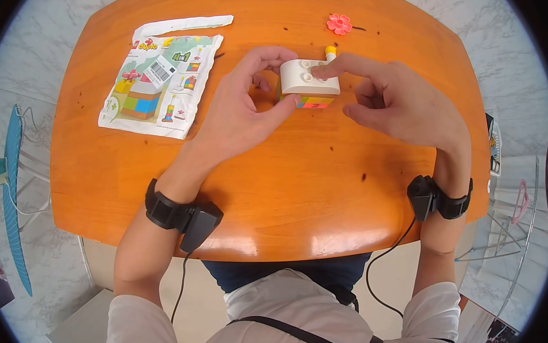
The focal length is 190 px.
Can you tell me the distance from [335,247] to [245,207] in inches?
5.57

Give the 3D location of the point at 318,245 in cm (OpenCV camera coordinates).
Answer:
(6.3, 10.3, 25.5)

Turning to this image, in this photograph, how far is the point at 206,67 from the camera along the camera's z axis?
234mm

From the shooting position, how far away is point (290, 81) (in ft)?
0.585

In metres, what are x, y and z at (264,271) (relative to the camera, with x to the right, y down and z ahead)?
(-0.022, 0.233, 0.409)

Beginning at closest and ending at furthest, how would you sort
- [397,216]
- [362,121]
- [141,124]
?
[362,121] → [141,124] → [397,216]

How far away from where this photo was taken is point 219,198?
245 mm

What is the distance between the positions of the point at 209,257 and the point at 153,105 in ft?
0.746

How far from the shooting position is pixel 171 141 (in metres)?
0.242

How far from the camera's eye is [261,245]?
249 millimetres

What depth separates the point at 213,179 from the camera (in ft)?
0.801

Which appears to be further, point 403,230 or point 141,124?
point 403,230

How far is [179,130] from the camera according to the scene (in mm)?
229

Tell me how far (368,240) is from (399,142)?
0.163 metres

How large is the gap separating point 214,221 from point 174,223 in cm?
5.0

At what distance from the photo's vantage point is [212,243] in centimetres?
24.5

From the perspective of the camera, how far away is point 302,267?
0.416 metres

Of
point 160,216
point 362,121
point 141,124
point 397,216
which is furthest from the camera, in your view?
point 397,216

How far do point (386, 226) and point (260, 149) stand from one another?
229mm

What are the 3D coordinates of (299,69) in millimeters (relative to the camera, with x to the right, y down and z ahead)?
(26, -101, 173)

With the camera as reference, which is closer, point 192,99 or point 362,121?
point 362,121

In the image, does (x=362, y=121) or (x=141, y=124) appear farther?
(x=141, y=124)

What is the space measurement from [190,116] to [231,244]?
0.181 meters
